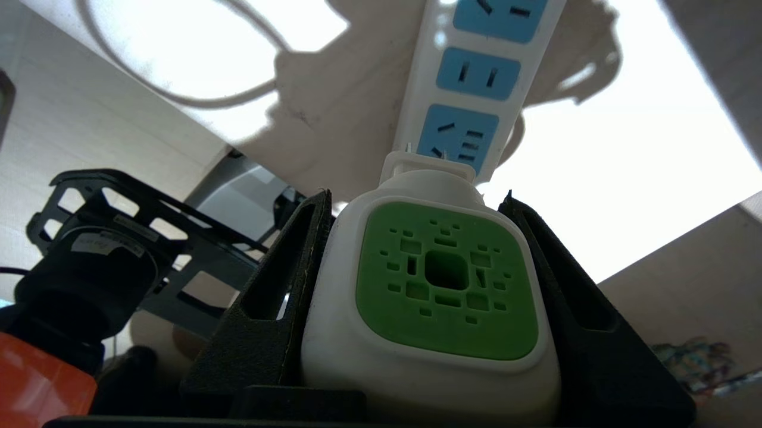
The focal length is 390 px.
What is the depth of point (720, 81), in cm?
19.5
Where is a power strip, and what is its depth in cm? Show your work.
Position in the image: (485, 36)
Edges: (415, 48), (526, 93)
Size in the image = sqrt((526 - 415)^2 + (93 - 48)^2) = 120 px
Actual size: about 5.2 cm
Distance from the camera = focal length * actual size / size in the image = 390 * 5.2 / 120 = 16.9 cm
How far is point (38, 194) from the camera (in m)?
1.18
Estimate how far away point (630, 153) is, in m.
0.22
